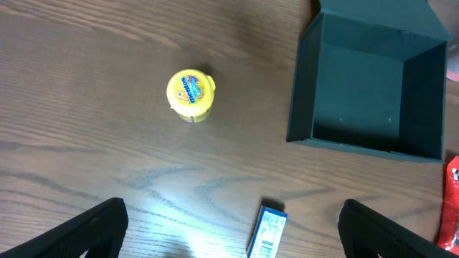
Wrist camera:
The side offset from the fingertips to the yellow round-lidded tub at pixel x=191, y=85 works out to 4.5 cm to the left.
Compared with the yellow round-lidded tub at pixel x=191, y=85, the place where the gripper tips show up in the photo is lower.
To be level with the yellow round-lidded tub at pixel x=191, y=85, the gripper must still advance 19.7 cm.
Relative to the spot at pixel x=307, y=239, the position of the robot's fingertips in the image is higher.
